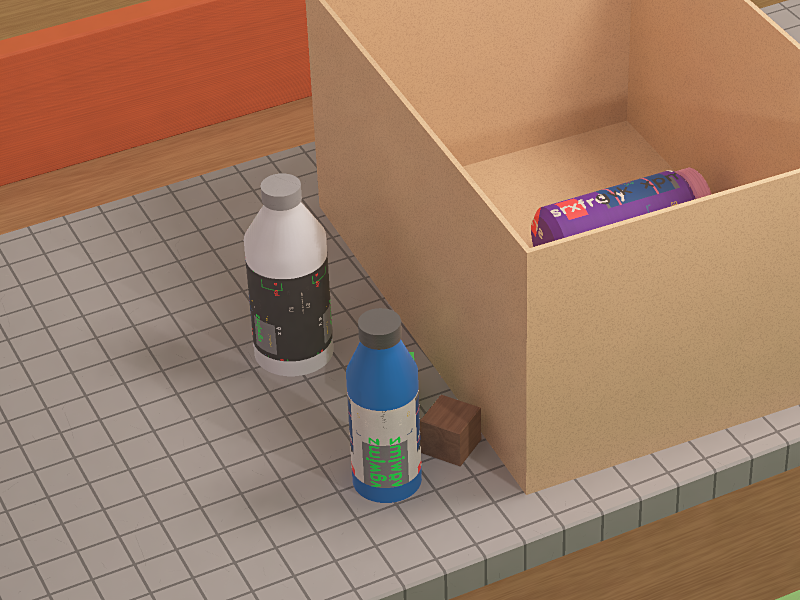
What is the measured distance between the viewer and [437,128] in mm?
1902

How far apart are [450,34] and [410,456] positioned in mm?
424

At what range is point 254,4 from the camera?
11.128 feet

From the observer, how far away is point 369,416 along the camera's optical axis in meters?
1.560

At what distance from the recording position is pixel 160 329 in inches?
69.94

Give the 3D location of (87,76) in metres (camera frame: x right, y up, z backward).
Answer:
(-0.469, 0.336, -3.329)

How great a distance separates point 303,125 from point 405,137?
1849 mm

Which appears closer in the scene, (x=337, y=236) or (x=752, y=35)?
(x=752, y=35)

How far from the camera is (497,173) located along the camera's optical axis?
75.88 inches

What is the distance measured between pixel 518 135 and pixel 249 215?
24.8 centimetres

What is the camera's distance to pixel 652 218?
1505 millimetres

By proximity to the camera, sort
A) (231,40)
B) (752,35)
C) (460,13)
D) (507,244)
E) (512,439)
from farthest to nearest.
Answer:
(231,40) → (460,13) → (752,35) → (512,439) → (507,244)

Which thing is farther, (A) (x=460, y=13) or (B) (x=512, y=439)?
(A) (x=460, y=13)

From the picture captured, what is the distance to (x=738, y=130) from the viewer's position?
1.791 meters

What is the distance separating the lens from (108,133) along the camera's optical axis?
133.98 inches

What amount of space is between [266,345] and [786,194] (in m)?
0.423

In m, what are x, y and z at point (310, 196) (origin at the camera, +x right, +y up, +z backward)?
(-0.077, 0.089, -1.914)
